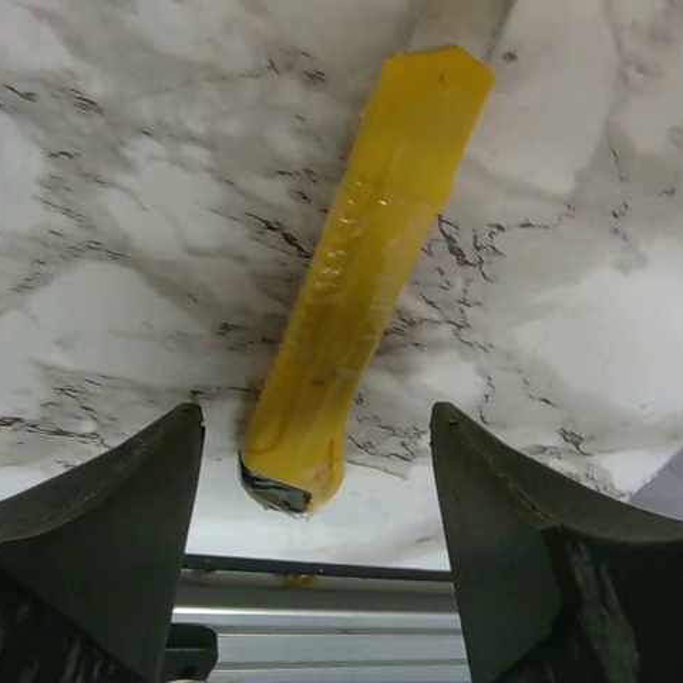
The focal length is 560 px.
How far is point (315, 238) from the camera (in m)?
0.132
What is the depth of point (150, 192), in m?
0.117
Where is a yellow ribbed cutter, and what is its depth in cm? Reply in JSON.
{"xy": [426, 106], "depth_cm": 10.8}
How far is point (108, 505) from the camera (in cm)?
8.9
